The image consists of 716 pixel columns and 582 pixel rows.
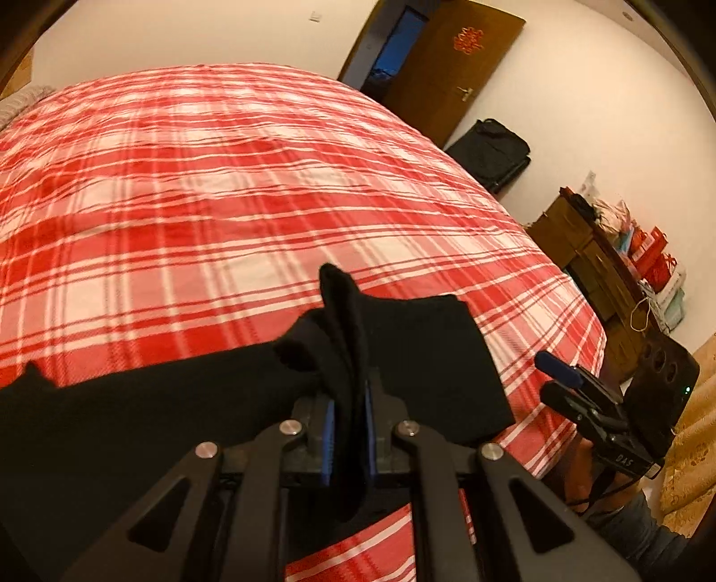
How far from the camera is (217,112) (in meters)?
0.421

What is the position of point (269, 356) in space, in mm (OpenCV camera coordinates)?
(-57, 37, 189)

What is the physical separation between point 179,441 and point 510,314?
36.7 centimetres

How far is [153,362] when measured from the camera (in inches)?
6.15

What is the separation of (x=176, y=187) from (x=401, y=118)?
2.858m

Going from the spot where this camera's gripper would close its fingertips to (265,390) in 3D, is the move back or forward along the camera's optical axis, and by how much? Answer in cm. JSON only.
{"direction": "forward", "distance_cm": 4.3}

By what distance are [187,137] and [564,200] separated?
1.746 metres

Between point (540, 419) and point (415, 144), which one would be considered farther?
point (415, 144)

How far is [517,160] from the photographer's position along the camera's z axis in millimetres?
1664

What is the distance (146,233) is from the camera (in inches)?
8.22

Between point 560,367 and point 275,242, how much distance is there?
0.986 ft

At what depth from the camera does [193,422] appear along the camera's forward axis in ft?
0.460

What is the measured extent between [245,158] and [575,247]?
1673mm

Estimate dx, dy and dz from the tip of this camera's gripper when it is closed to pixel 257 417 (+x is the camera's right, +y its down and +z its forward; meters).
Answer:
(-0.059, 0.038, 0.031)

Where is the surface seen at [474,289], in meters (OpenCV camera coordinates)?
(0.159, -0.020, 0.324)

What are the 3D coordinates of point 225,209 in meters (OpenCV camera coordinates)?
(-0.139, -0.108, 0.273)

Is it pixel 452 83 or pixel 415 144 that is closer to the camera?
pixel 415 144

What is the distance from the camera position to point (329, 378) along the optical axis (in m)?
0.100

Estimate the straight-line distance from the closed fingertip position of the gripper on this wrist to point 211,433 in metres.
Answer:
0.098

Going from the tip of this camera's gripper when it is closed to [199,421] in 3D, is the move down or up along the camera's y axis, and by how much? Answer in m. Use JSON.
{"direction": "down", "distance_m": 0.038}

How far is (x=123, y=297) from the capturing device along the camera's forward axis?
0.551 ft

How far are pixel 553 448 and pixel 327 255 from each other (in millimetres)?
331

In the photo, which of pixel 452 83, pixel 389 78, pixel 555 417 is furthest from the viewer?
pixel 389 78

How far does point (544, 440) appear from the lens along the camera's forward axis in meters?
0.209

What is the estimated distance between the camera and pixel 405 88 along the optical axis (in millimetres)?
2173

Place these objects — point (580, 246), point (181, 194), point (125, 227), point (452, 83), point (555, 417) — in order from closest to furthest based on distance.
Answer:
1. point (125, 227)
2. point (555, 417)
3. point (181, 194)
4. point (580, 246)
5. point (452, 83)

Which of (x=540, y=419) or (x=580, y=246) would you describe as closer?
(x=540, y=419)
